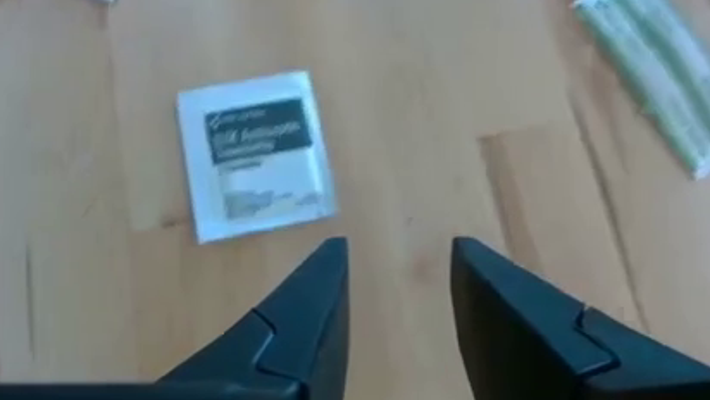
**Question:** How far apart are the surface at (x=483, y=378) and the square packet @ (x=255, y=149) in real space, point to point? Tell me briefly.
**Answer:** Roughly 13.5cm in a straight line.

**Question:** Which is closer to the camera if you compare the surface at (x=588, y=333) and the square packet @ (x=255, y=149)? Answer in a sentence.
**Answer:** The surface at (x=588, y=333) is nearer the lens.

**Question:** I want to know how far the surface at (x=228, y=25) is from the camera. Answer in a sentence.
**Answer:** The camera is 21.3cm from the surface at (x=228, y=25).

**Question:** depth from camera for the surface at (x=483, y=378)
Tell me briefly.
**Answer:** 9.0cm from the camera.

